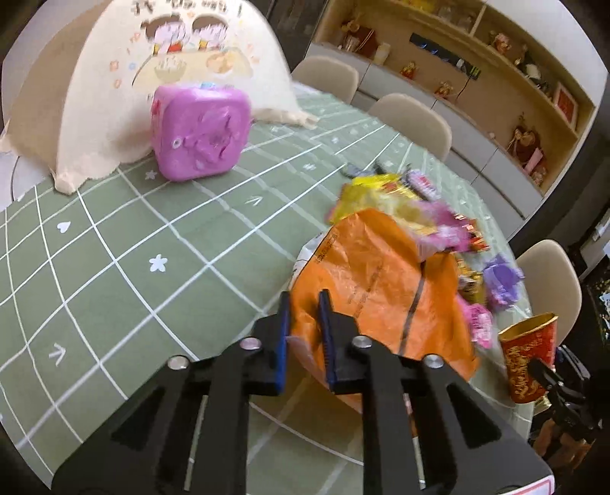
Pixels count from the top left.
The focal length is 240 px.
- measured depth of the surface at (374, 317): 13.1 centimetres
- measured depth of the surface at (389, 147): 45.0 centimetres
- closest to lens, the surface at (159, 80) or the surface at (343, 296): the surface at (343, 296)
- distance from camera to the surface at (449, 109): 88.9 centimetres
- camera-nearest of the surface at (431, 78) and the surface at (203, 183): the surface at (203, 183)
